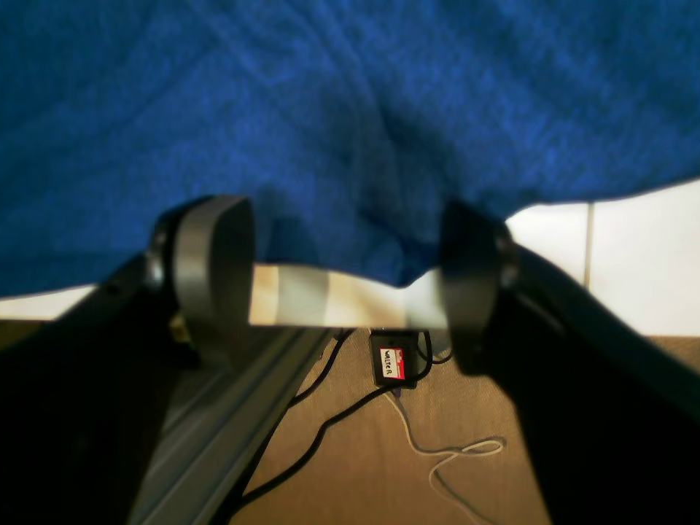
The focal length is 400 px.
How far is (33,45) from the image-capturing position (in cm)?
14.9

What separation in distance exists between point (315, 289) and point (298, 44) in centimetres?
8.5

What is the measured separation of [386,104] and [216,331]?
0.280 ft

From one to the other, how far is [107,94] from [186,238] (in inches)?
4.21

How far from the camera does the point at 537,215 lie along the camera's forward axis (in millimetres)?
131

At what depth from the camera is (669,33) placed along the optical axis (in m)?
0.106

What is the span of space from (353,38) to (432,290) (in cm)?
8.7

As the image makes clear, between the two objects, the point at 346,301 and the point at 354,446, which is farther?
the point at 354,446

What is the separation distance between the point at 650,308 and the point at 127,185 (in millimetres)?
194

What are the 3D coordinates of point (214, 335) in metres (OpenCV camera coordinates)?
(-0.029, 0.016, 0.085)

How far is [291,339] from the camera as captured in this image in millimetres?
340

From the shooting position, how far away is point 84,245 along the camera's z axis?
17.1 cm

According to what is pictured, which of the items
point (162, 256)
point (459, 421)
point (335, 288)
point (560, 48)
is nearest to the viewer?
point (162, 256)

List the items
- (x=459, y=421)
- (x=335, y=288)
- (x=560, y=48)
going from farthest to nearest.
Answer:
1. (x=459, y=421)
2. (x=335, y=288)
3. (x=560, y=48)

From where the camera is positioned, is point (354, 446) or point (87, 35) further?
point (354, 446)

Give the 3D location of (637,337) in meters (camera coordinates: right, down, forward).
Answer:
(0.046, 0.012, 0.064)

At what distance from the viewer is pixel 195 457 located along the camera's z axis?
22.9 cm

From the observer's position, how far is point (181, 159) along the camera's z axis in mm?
145

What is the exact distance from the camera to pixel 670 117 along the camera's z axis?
0.112 metres

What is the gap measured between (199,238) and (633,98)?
0.122m

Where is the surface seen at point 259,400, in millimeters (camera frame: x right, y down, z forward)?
(-66, 100, 289)

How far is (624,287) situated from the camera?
131mm

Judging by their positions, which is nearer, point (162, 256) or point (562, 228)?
point (162, 256)
